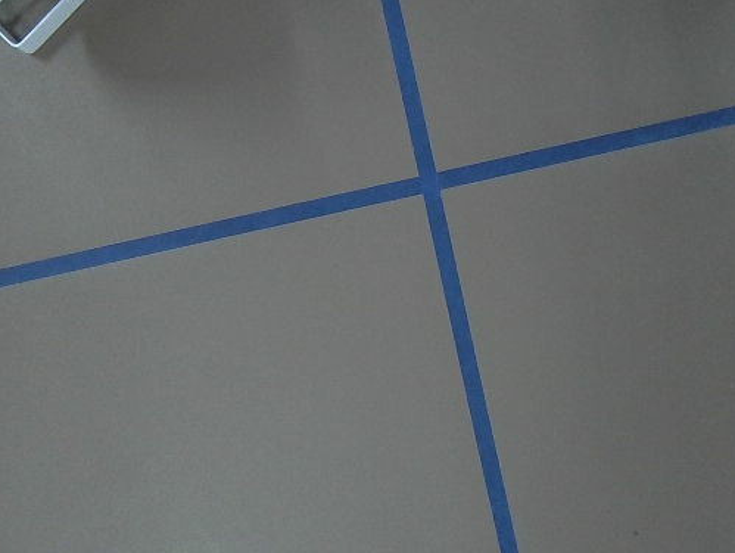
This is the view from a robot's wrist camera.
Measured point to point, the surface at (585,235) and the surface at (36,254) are 313 mm apart.
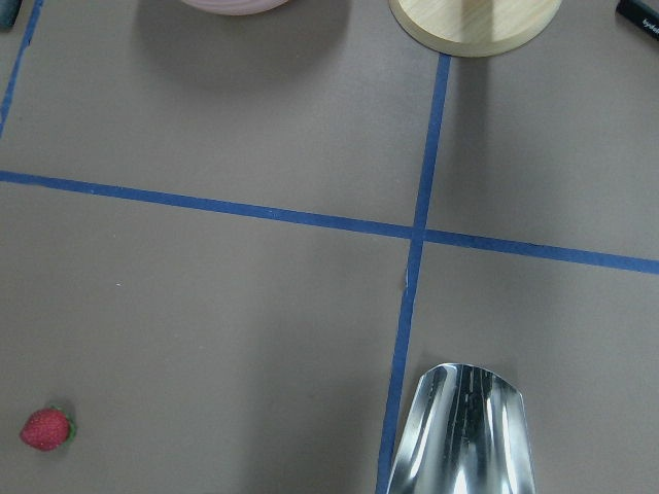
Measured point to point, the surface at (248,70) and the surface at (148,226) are 165 mm apart.
